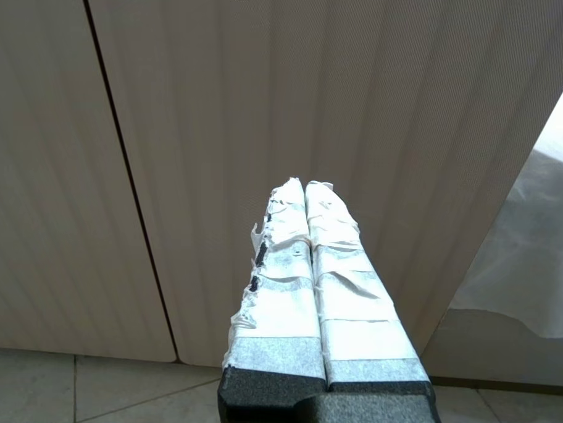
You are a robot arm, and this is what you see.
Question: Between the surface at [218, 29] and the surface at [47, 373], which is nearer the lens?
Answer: surface at [218, 29]

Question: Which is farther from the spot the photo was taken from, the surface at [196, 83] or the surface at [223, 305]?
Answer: surface at [223, 305]

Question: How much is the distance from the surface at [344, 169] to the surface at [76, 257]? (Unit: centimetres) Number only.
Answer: 36.7

